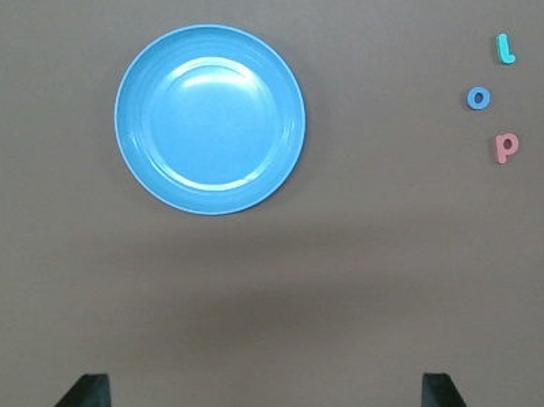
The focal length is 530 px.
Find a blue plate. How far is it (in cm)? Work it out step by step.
Pixel: (210, 117)
Edges: (142, 52), (277, 187)
Size in pixels = sqrt((277 - 142)**2 + (187 - 52)**2) = 191 px
Actual size ~ 19.6 cm
Depth = focal length * actual size / size in pixels = 530 * 19.6 / 191 = 54.4 cm
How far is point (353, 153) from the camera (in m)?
0.584
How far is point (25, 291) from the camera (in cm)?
58.8
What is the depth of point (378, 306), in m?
0.610
